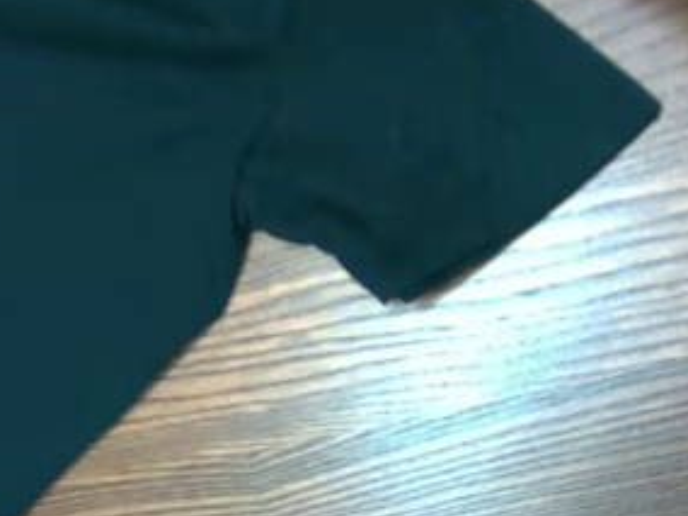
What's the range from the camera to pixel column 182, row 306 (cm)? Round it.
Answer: Approximately 37 cm
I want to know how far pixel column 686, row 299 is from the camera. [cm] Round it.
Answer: Approximately 32 cm
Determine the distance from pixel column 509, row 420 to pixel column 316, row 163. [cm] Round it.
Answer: Approximately 14 cm
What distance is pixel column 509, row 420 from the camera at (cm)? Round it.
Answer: Approximately 33 cm
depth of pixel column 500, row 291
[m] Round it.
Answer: Approximately 0.34 m
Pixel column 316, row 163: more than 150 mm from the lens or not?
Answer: Yes
